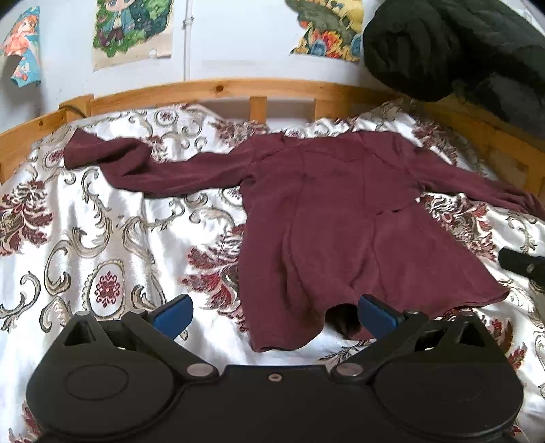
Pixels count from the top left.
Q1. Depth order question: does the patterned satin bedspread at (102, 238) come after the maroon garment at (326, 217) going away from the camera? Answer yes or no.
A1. No.

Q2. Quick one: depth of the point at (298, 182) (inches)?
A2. 18.5 inches or so.

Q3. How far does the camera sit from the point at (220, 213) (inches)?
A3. Looks like 15.8 inches.

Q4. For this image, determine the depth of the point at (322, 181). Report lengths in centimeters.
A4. It's roughly 48.6 centimeters from the lens.

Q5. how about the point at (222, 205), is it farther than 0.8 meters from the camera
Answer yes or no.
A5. No.

